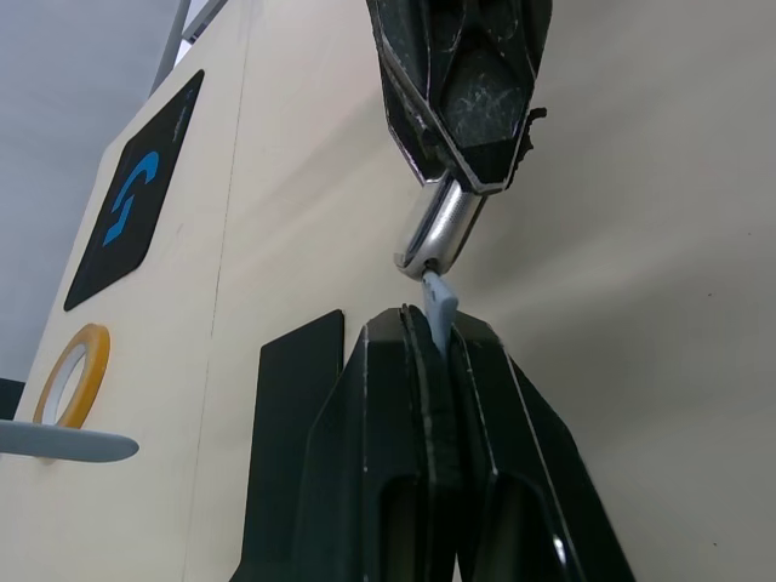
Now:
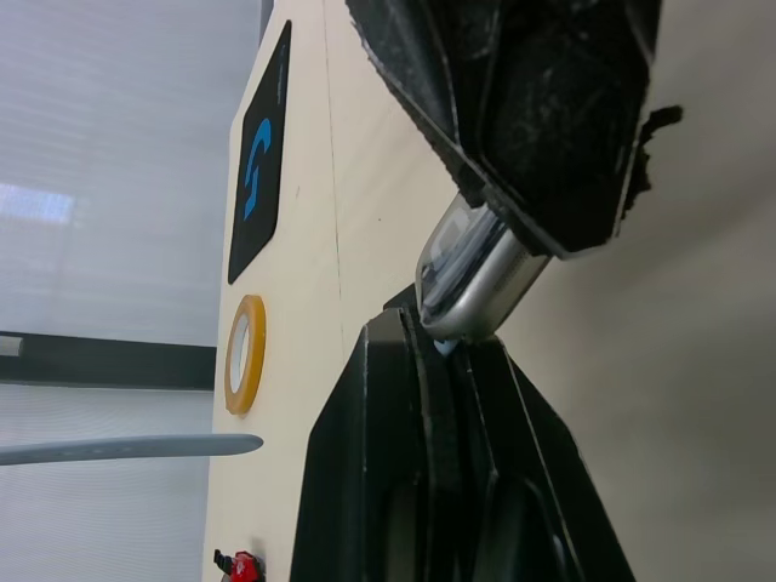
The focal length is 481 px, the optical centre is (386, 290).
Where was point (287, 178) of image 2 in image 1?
[169, 214]
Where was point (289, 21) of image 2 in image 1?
[202, 70]
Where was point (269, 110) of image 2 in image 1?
[160, 145]
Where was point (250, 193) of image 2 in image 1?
[117, 220]
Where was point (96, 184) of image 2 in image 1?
out of view
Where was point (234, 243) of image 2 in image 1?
[82, 268]
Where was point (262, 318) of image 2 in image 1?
[105, 350]
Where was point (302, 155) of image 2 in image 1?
[191, 195]
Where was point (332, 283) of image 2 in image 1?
[204, 321]
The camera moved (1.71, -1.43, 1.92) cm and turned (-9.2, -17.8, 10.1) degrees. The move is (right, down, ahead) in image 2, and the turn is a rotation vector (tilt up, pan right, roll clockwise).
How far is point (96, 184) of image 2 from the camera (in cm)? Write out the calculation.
Same point in image 1: out of view, so can't triangulate
Estimated depth ≈ 81.1 cm
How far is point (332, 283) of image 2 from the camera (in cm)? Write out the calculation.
Same point in image 1: (204, 321)
Lens distortion: small
Corrected for the turn = (204, 321) rotated by (9.2, 17.8, -10.1) degrees = (362, 261)
Disparity in x = 362 - 332 = 30 px
Pixels from centre = 362 - 386 = -24 px
Depth = (focal length · move right - pixels from centre · move ahead) / disparity = (481 · 1.71 - (-24) · 1.92) / 30 = (822.51 - (-46.08)) / 30 = 868.59 / 30 = 29.0 cm
